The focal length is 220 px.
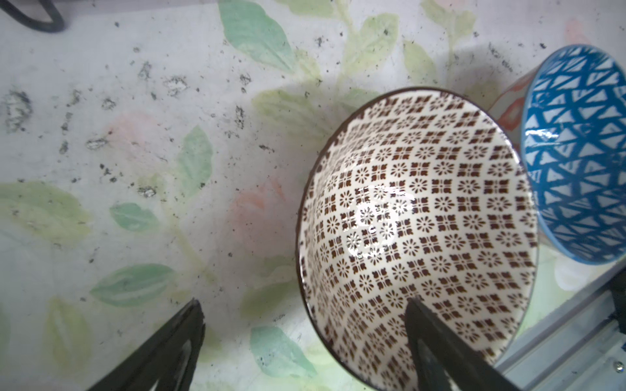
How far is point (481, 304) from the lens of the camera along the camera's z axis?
109mm

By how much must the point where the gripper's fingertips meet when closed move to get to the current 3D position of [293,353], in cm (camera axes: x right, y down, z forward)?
(-0.6, 4.4, 4.0)

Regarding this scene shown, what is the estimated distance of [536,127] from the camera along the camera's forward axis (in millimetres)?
167

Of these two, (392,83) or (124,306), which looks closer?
(124,306)

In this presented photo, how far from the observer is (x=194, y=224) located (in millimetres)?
122

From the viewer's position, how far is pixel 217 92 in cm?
12.7

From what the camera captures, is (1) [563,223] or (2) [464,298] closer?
(2) [464,298]

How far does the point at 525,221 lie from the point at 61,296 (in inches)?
8.96

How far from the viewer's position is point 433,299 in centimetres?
12.1

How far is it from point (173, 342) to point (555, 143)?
263 millimetres

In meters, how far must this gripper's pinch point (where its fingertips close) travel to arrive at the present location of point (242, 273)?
0.050

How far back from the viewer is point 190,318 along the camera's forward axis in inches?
3.25

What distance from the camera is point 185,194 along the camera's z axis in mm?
121

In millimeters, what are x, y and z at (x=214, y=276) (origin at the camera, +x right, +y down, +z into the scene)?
(-51, 46, 124)

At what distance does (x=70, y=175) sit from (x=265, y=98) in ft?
0.346

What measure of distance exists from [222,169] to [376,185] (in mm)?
93

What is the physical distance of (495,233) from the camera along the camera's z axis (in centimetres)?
11.5

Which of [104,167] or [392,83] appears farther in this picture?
[392,83]

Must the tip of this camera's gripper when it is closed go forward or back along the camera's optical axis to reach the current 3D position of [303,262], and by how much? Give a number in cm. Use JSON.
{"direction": "back", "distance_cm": 1.8}

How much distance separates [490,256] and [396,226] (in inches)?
1.88

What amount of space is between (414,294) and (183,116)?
0.528 ft

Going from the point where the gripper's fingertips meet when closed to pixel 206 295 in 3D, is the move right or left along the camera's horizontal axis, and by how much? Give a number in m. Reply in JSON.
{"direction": "left", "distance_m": 0.054}

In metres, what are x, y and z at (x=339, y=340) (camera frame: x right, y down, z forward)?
(0.013, 0.054, 0.082)

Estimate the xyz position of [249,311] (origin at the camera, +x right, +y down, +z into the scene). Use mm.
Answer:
(-32, 67, 128)

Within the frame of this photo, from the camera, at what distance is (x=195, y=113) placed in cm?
12.4
